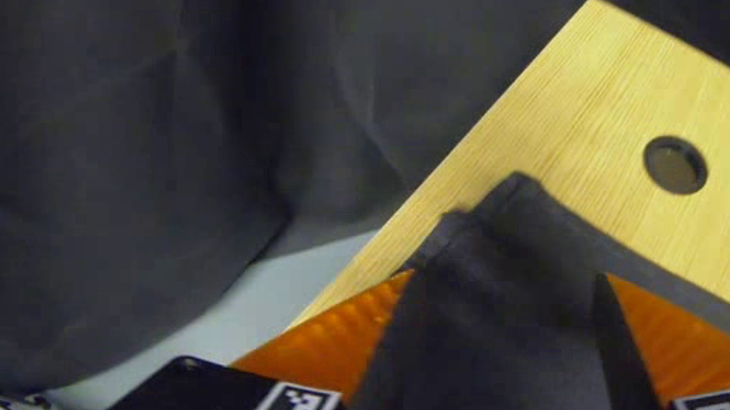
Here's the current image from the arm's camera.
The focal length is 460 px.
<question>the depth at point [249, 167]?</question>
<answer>about 29.7 inches</answer>
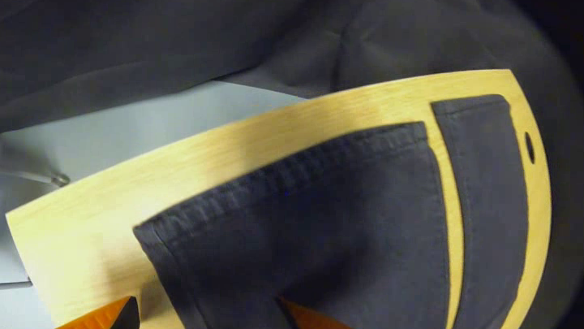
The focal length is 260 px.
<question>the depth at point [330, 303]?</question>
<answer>about 6.0 inches</answer>
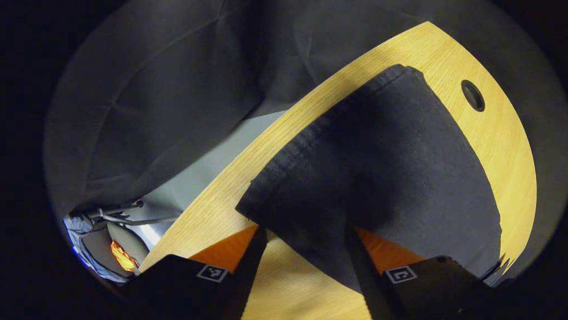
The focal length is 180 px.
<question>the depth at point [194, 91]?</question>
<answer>about 17.0 inches</answer>
